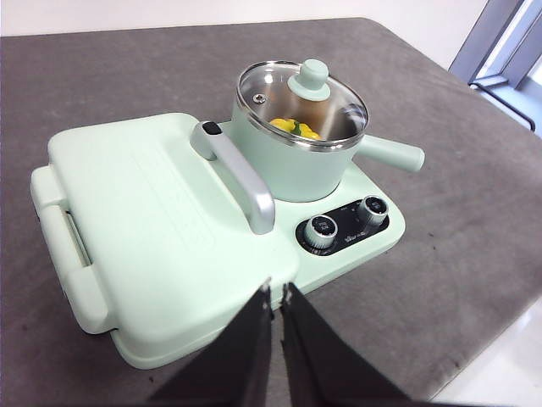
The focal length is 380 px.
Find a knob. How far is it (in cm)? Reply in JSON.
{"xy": [320, 229], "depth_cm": 41.3}
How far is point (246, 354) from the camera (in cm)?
8.1
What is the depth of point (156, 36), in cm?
74.3
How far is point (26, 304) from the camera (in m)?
0.358
